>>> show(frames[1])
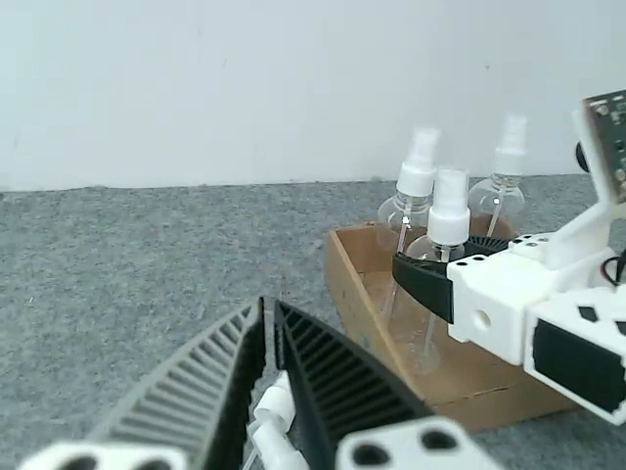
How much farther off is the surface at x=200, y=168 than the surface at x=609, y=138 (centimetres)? 31 centimetres.
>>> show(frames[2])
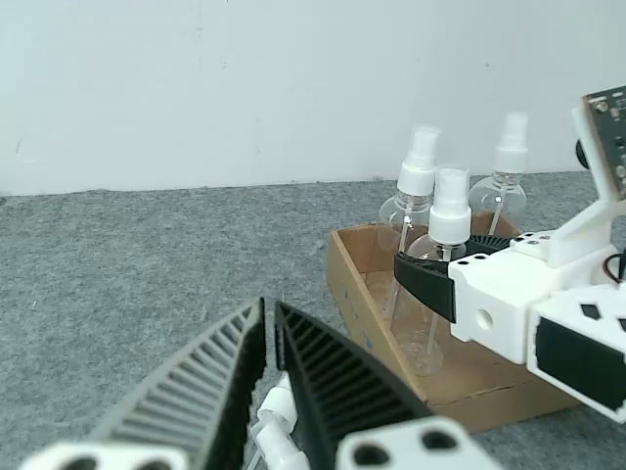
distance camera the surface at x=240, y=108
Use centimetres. 44 centimetres.
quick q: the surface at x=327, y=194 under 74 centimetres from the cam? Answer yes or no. Yes.
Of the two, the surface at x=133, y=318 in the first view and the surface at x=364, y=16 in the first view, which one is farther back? The surface at x=364, y=16 in the first view.
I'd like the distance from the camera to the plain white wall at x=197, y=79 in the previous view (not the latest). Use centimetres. 42 centimetres.
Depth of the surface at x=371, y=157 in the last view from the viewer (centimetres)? 51 centimetres.
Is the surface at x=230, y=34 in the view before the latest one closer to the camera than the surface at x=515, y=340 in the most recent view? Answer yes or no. No.
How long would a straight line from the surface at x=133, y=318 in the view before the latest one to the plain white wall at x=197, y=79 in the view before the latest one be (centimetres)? 23 centimetres.
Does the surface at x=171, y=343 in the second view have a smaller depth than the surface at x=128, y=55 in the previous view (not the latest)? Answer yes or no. Yes.
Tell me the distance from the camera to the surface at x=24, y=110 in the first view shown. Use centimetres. 40 centimetres.
